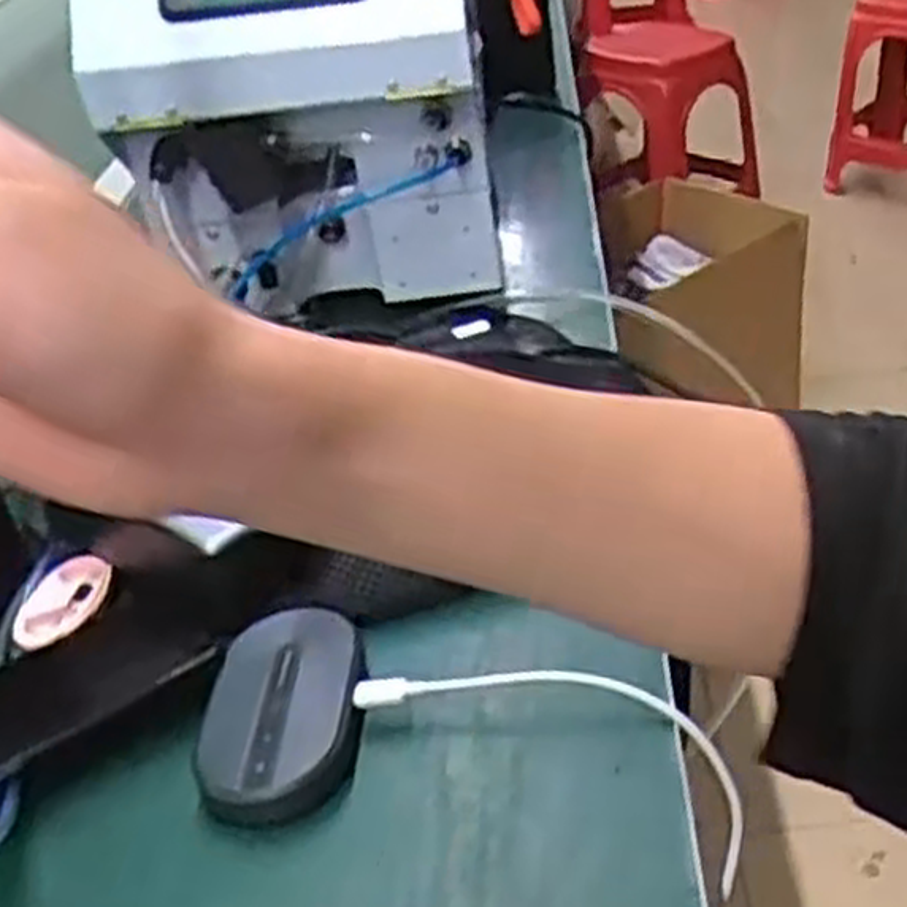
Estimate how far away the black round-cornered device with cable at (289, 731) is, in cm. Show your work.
Edge pixels: (280, 612), (280, 825)
Real size ≈ 8.6 cm
Apparent size = 825 - 612 = 213 px
Focal length ≈ 1230 px
Depth = focal length * real size / apparent size = 1230 * 8.6 / 213 = 49.7 cm
